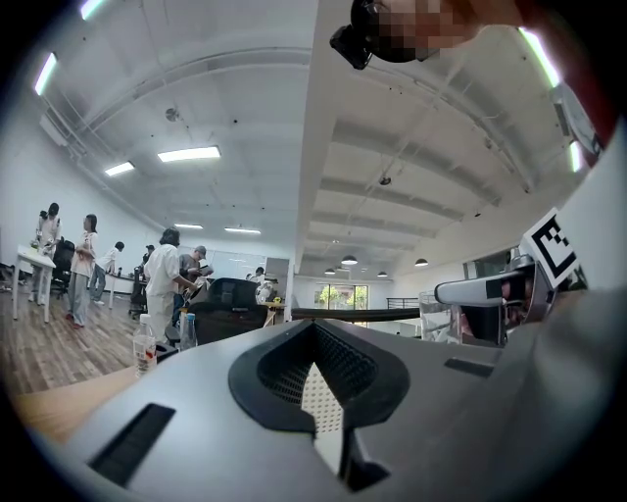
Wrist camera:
Answer this for the image: the spot at pixel (307, 220) closer to the camera than the spot at pixel (275, 257)? Return a boolean.
Answer:
True
Estimate how far from the lens the spot at pixel (277, 240) is. Measure in meters. Digits only.
Answer:
5.59
Let me know the depth of the spot at pixel (300, 144). Measure in meters. Digits only.
Answer:
2.44
How far from the camera would you say the spot at pixel (249, 146) is? Measure in meters. Digits only.
Answer:
2.43
